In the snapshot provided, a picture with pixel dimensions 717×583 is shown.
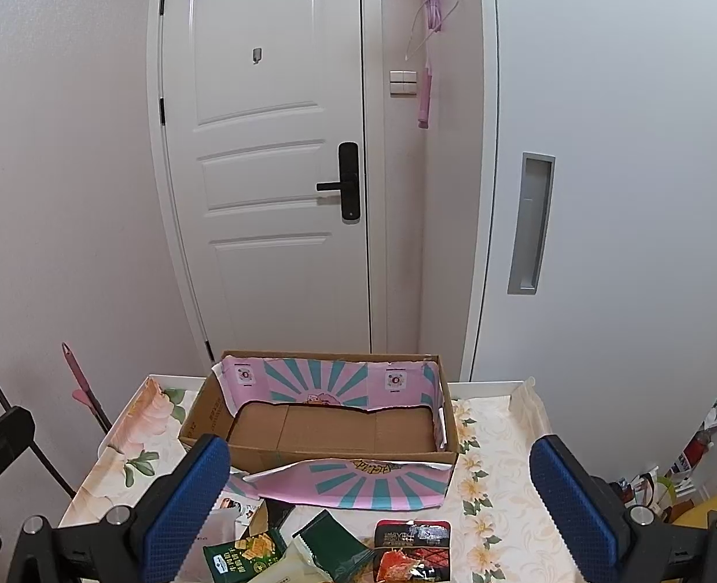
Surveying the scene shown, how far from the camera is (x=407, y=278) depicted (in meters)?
1.322

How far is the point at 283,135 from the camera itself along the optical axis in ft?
3.682

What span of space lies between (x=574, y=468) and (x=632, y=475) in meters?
1.050

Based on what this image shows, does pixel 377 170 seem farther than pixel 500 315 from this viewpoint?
Yes

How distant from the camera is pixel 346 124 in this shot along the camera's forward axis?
1092 millimetres

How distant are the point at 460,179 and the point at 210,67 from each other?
1057mm

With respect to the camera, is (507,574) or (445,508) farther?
(445,508)

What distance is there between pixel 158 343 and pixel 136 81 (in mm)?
1021

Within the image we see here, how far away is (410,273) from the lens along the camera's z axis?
131.4 cm

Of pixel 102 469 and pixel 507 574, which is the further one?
pixel 102 469

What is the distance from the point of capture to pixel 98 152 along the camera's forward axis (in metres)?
0.851

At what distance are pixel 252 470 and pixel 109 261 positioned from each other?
986mm

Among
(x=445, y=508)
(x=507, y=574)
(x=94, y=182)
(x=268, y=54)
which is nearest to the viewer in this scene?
(x=507, y=574)

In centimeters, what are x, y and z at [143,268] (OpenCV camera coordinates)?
(-79.5, -10.7, 114.4)

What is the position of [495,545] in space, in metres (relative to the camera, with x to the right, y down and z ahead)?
(0.150, 0.276, 0.296)

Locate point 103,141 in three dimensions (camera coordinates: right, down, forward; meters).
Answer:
(-0.827, -0.517, 0.861)

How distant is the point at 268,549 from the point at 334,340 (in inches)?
46.11

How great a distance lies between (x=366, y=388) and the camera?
0.481 metres

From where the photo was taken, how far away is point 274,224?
4.152 ft

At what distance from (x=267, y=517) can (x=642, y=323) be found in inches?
25.77

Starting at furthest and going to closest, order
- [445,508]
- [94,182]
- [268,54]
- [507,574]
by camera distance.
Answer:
[268,54] → [94,182] → [445,508] → [507,574]

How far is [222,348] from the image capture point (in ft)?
5.000

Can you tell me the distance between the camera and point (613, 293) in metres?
0.455
